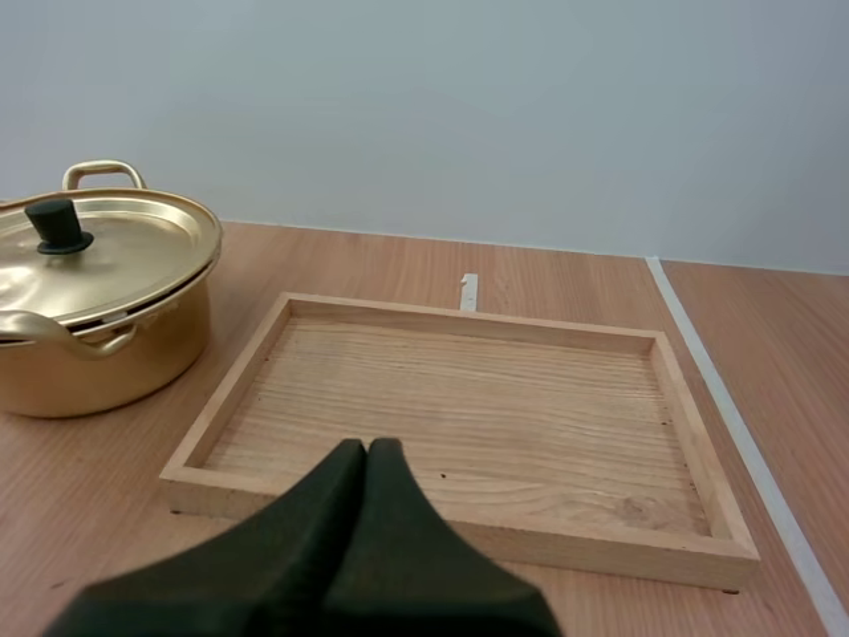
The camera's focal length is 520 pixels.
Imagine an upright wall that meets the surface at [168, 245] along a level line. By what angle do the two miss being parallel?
83 degrees
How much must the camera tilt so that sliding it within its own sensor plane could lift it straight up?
35 degrees
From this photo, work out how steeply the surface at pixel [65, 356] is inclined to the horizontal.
64 degrees
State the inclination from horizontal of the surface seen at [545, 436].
0 degrees
